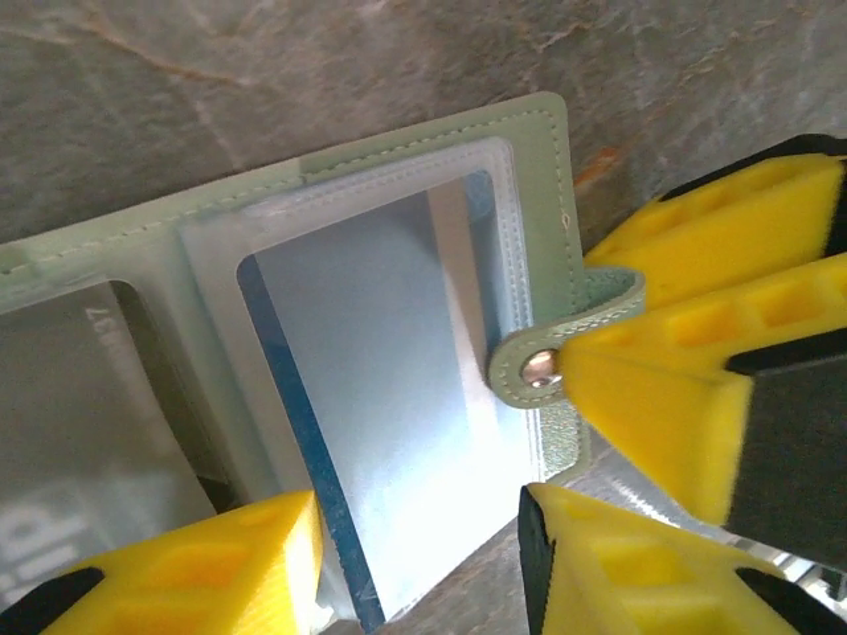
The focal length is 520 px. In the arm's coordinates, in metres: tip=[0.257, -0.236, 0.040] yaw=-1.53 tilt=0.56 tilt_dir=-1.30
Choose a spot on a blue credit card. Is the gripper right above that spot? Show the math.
Blue credit card: pixel (399, 398)
Going straight down, the gripper lands at: (382, 465)
Error right in the picture: about 0.006 m
Error up in the picture: about 0.014 m
Picture right, in the arm's axes = (cos(yaw), sin(yaw)) = (cos(-1.53), sin(-1.53)) = (0.041, -0.999)
Picture up, in the arm's axes = (-sin(yaw), cos(yaw)) = (0.999, 0.041)
Move = error right * picture right + error up * picture up = 0.006 * (0.041, -0.999) + 0.014 * (0.999, 0.041) = (0.014, -0.005) m
New position = tip + move = (0.257, -0.236) + (0.014, -0.005) = (0.271, -0.241) m
Distance to move = sqrt(0.014^2 + (-0.005)^2) = 0.015 m
Lined up (within 0.02 m)? 0.015 < 0.02, so yes
